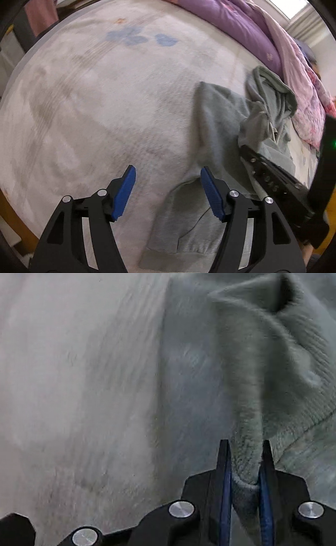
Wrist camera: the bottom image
Q: How much more depth does the pale bed sheet at (48, 357) have than the sleeve at (291, 367) (inches)? Round it. Don't use digits.
A: Six inches.
Q: How far from the camera would you say the spot at (151, 307) is (inches)? Round it. Don't use digits.
A: Ten inches.
Q: Estimate depth: the spot at (124, 363). Use inches. Round it. Don't use digits.
A: Ten inches.
Q: State how much farther from the camera the spot at (79, 366) is than the spot at (227, 426). Use inches. Round it. Don't use digits.
A: Three inches.
